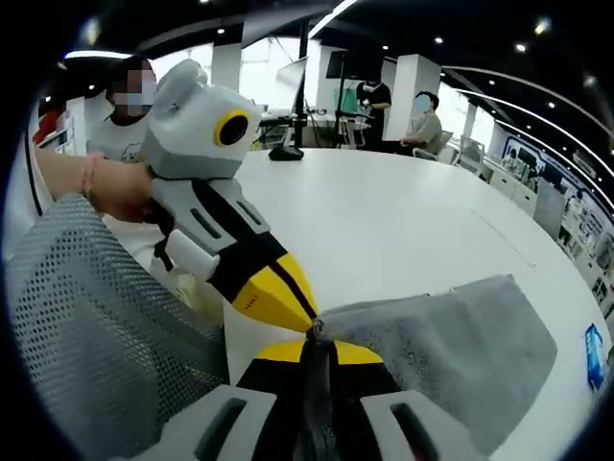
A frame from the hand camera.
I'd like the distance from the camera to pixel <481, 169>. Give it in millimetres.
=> 1828 millimetres
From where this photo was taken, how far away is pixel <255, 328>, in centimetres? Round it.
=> 16 centimetres
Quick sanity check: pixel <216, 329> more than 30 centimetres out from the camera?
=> no
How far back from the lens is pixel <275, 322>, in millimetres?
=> 113 millimetres
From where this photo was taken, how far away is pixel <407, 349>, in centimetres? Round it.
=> 14 centimetres
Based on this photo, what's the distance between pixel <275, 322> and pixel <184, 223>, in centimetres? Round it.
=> 8 centimetres
